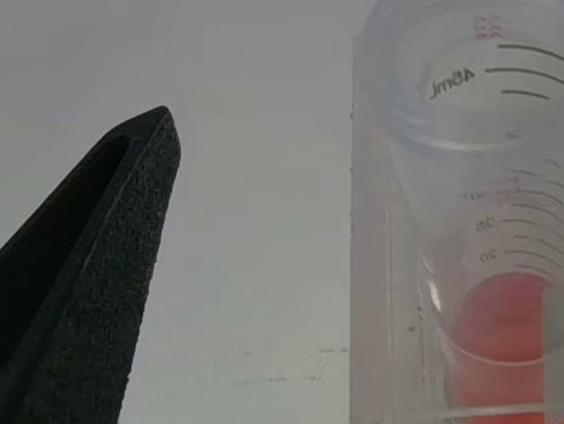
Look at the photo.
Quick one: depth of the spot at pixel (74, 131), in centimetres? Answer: It's roughly 26.1 centimetres from the lens.
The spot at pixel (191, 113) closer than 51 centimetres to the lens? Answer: yes
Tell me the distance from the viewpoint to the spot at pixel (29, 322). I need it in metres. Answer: Around 0.086 metres.
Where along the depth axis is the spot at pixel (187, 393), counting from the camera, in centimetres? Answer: The camera is 21.3 centimetres from the spot at pixel (187, 393).
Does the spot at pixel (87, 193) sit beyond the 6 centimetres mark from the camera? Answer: yes
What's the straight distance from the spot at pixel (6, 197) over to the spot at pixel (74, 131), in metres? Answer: Roughly 0.028 metres in a straight line.
